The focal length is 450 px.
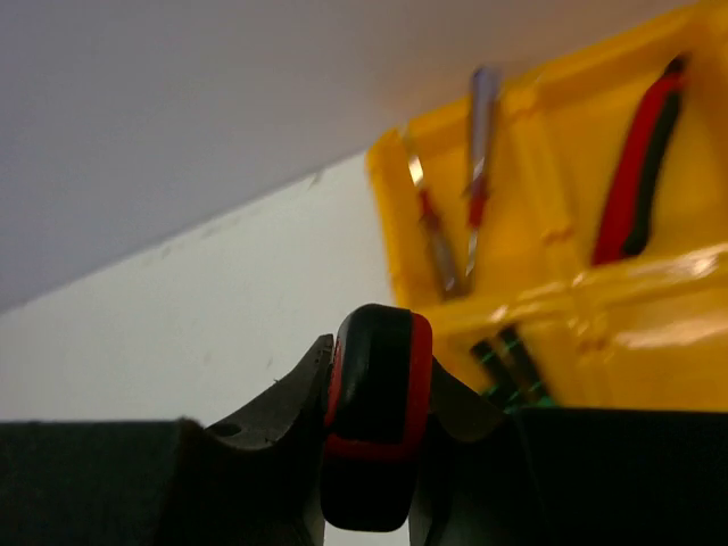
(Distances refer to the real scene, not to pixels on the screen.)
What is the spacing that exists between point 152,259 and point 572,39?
51.6 centimetres

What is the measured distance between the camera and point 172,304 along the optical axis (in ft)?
1.788

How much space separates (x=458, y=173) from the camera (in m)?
0.382

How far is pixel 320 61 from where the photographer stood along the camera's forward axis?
31.5 centimetres

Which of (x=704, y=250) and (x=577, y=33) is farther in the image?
(x=577, y=33)

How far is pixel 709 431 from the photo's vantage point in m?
0.034

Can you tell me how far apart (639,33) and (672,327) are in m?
0.205

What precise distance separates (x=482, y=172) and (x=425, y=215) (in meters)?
0.057

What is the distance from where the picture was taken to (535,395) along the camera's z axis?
337 mm

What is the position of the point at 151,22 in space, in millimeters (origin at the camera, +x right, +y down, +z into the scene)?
(-128, -149, 260)

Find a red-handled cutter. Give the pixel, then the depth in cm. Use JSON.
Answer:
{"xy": [637, 171], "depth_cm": 31.2}

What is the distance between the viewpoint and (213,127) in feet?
1.207

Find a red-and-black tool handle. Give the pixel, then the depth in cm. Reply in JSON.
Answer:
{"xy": [375, 421], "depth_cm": 8.2}

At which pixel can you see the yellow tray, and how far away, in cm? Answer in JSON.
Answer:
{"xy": [546, 125], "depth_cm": 29.8}

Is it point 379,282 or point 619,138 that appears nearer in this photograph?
point 619,138

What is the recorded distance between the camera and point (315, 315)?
1.475 feet

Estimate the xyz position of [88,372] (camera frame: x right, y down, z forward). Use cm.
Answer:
(-38.4, 13.2, 60.5)

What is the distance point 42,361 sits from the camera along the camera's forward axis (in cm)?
65.7

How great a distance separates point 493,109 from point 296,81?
14.8 centimetres

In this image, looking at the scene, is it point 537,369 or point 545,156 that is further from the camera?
point 537,369
